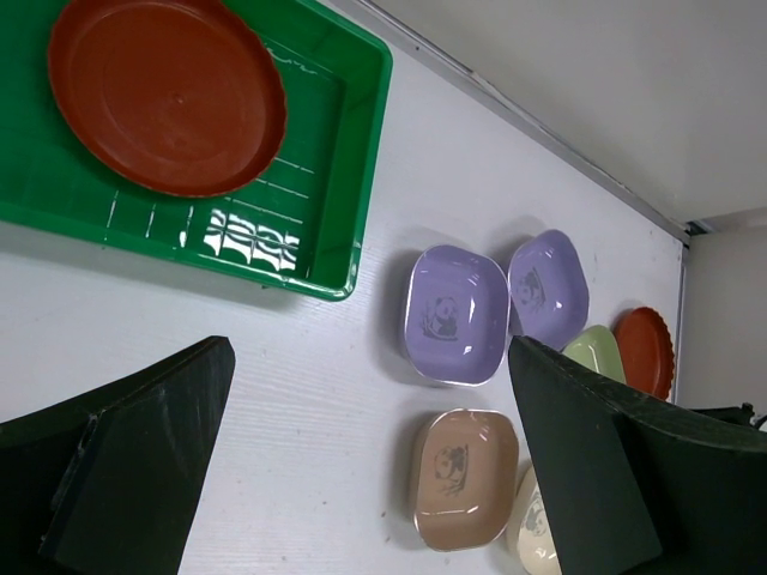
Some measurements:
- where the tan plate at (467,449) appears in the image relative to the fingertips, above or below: below
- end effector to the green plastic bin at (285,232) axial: 23.0cm
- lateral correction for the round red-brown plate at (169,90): left 16.8cm
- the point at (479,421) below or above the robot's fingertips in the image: below
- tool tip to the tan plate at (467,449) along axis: 11.7cm
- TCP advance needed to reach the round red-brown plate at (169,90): 28.1cm
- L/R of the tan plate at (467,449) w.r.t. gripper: right
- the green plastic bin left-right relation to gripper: left
